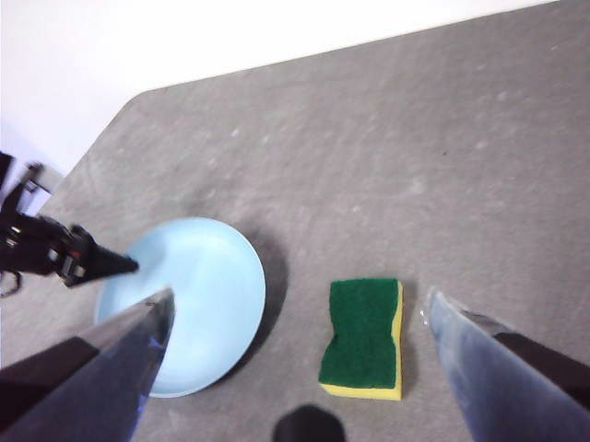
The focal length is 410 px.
Input: What's the horizontal offset of the plate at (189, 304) from the tool tip in this view? Tell me briefly.
Output: Around 13.8 centimeters left.
Input: Work out whether, in its camera frame, the gripper shifts up or down to point straight at the plate. Tell me briefly.
Output: Go down to aim at the plate.
Input: The gripper tips — how far from the sponge? Tell me briefly.
Output: About 24.6 centimeters.
Input: How far should I advance the hand so its fingertips are level with the plate? Tell me briefly.
Output: That'd be 32.4 centimeters.
